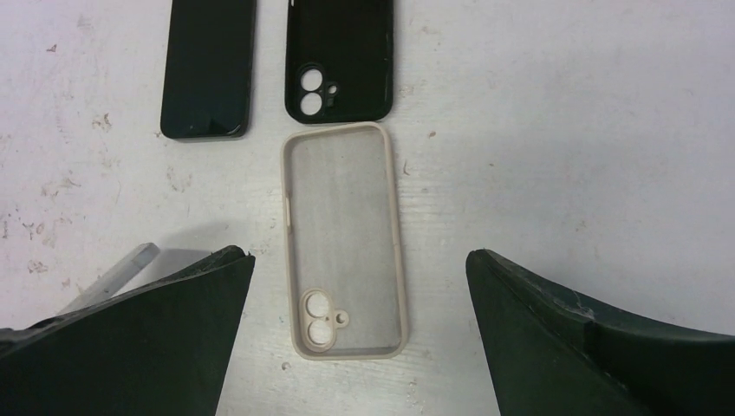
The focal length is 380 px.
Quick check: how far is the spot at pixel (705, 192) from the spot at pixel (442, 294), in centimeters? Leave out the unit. 15.9
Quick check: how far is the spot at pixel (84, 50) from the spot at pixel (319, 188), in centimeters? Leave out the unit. 25.4
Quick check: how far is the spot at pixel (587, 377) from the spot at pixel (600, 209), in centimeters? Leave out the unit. 18.2
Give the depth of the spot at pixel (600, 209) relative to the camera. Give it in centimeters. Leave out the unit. 22.2
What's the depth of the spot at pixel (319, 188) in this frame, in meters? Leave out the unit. 0.262
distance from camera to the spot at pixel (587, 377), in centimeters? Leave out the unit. 7.1
